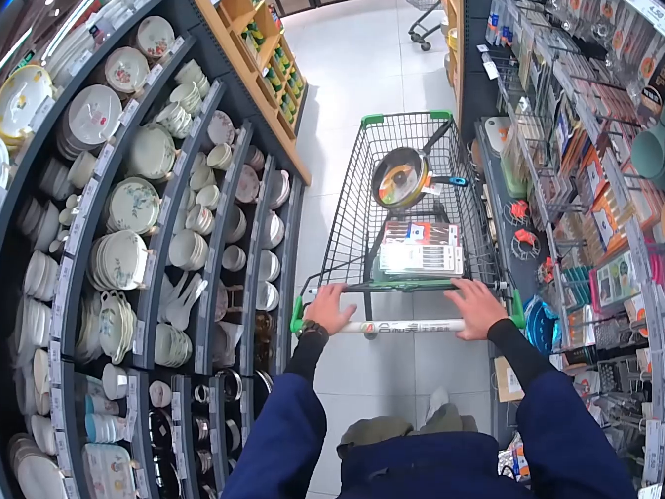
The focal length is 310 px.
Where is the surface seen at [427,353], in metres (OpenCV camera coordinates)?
(0.475, 0.540, 1.450)

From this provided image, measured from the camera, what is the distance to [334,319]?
0.65 metres

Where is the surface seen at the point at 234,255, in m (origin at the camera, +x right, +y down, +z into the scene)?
(-0.496, 0.023, 1.484)

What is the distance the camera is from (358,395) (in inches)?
57.77

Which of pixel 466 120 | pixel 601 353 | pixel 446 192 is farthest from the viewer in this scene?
pixel 466 120

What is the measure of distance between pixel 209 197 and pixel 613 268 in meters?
1.44

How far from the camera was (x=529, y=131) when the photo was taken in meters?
0.85

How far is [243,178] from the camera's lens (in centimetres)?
161.7

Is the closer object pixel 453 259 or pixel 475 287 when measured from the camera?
pixel 475 287

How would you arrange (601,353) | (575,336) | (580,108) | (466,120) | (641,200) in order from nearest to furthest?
(641,200), (580,108), (601,353), (575,336), (466,120)

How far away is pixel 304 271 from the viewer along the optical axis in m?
1.91

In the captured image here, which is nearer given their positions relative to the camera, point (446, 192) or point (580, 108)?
point (580, 108)

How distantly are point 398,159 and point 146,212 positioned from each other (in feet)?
3.30

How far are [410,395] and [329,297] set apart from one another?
41.61 inches

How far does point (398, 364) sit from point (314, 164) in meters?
1.55

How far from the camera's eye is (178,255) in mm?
1169

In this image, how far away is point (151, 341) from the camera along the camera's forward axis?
2.682 ft

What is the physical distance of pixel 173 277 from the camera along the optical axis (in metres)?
1.20

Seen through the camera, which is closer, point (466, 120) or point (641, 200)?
point (641, 200)

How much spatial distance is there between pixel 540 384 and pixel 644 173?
0.39 m

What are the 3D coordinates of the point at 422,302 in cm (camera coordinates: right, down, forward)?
(49.1, 29.4, 161.6)

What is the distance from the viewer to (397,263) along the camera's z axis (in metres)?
1.14

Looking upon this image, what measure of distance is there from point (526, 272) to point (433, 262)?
1.377 ft
